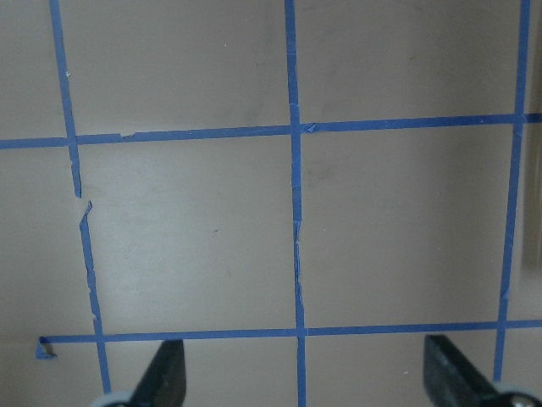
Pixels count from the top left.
The spot at [308, 225] has a depth from the camera of 447 mm.
The estimated distance from the spot at [477, 104] to the spot at [308, 225] is 220 mm.
When the spot at [411, 393] and the spot at [477, 104] are compared by camera distance, the farther is the spot at [411, 393].
The range from the camera to the spot at [249, 269] is 459 mm.
The spot at [456, 335] appears at a camera distance of 471 mm.
The distance separating the spot at [19, 201] and the spot at [411, 393] is roughly 522 mm.
The spot at [19, 201] has a depth from the camera of 448 mm.
Measured from the camera, the spot at [175, 133] is 428 mm away.
